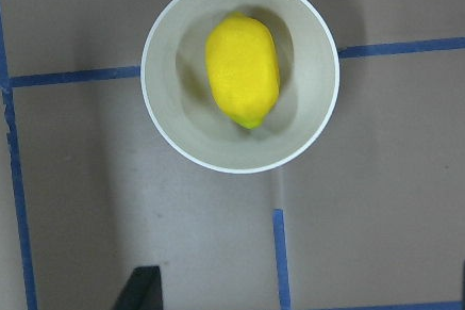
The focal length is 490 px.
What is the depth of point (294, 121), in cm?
43.3
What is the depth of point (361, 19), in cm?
43.8
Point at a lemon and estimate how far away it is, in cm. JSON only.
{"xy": [243, 69], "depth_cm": 39.6}
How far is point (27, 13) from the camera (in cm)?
45.0
